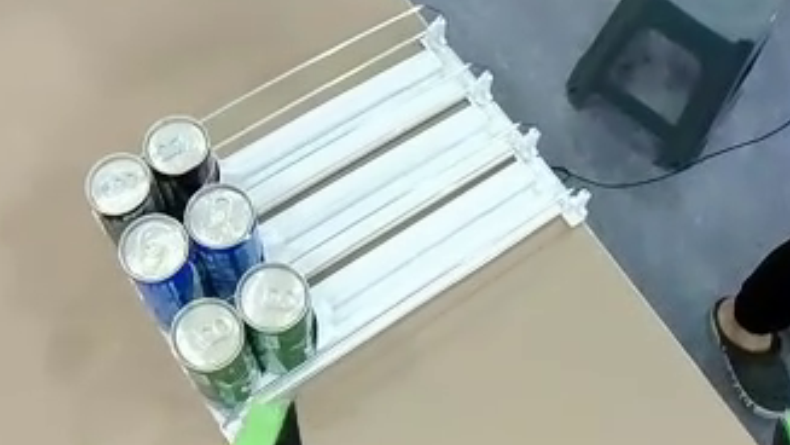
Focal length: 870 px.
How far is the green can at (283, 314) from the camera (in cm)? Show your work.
True size ≈ 4.6 cm
Edges: (248, 326), (310, 306)
Apparent size = √((310 - 248)² + (326 - 306)²) = 65 px
Distance = focal length · true size / apparent size = 870 · 4.6 / 65 = 61.6 cm
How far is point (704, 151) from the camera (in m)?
1.96
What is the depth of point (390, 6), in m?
0.89
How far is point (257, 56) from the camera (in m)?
0.83
